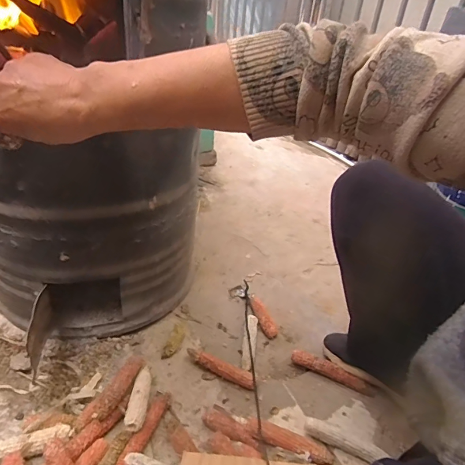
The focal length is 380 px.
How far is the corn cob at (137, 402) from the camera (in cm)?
63.1
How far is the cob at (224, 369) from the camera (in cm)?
70.7
